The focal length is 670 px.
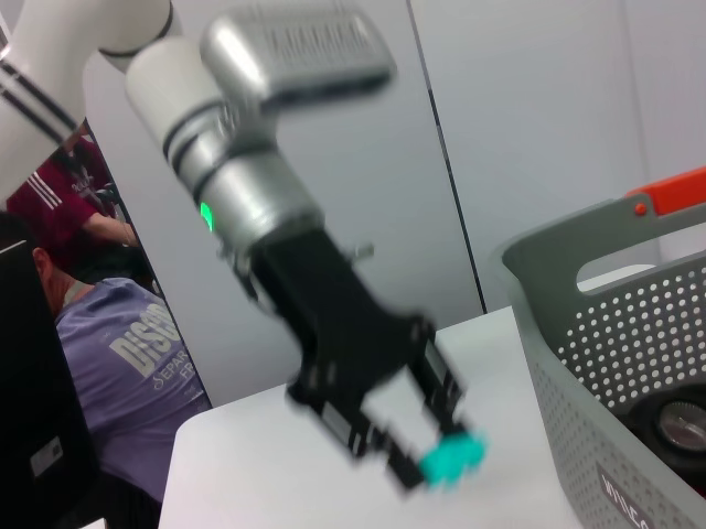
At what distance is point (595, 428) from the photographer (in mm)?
332

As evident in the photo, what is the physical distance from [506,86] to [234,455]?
1.671ft

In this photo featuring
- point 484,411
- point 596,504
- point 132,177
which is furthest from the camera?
point 132,177

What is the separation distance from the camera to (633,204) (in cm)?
48.7

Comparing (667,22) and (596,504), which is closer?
(596,504)

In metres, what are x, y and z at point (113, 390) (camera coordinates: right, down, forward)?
(-0.439, 0.217, 1.200)

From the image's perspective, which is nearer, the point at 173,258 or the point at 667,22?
the point at 667,22

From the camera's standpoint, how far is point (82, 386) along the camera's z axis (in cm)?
118.8

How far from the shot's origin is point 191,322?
841mm

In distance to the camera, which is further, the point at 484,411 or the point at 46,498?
the point at 46,498

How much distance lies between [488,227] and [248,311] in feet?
1.048

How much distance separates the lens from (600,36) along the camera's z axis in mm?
759

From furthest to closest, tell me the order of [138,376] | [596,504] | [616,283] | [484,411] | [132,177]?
[138,376] → [132,177] → [484,411] → [616,283] → [596,504]

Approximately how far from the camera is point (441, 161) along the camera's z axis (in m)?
0.808

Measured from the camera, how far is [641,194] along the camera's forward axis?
19.16 inches

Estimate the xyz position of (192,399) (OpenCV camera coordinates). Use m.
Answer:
(-0.310, 0.243, 1.247)

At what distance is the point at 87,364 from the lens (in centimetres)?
119.3

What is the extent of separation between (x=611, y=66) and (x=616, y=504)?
0.566 m

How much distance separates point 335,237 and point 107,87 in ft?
1.014

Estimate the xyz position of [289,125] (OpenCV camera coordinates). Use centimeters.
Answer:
(-8.1, -16.8, 77.9)

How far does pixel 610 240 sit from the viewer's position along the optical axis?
491 millimetres

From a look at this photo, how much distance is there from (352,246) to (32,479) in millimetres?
498

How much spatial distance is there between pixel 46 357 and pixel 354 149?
48.3 centimetres
